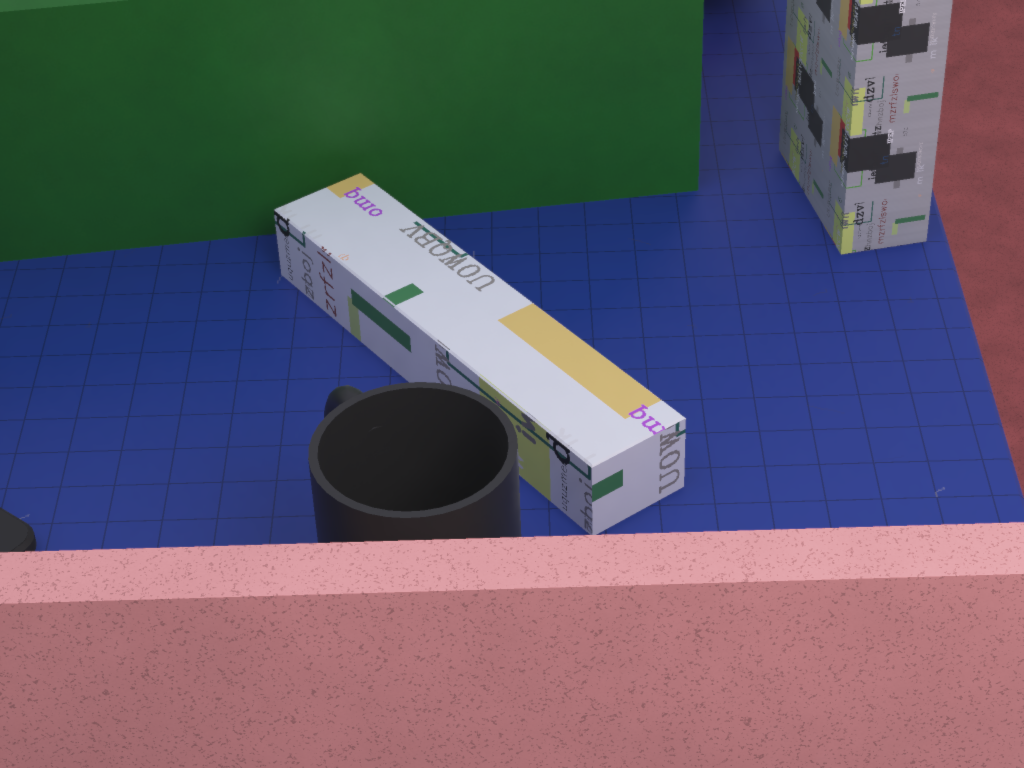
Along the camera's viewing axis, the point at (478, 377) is 81.2 cm out.
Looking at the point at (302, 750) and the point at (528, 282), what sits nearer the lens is the point at (302, 750).
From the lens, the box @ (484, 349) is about 82.3 cm away.
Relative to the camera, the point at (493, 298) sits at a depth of 84.8 cm.
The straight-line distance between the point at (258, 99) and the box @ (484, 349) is 16.6 cm.
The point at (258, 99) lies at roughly 90.7 cm from the camera.
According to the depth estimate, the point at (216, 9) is 87.8 cm from the camera.
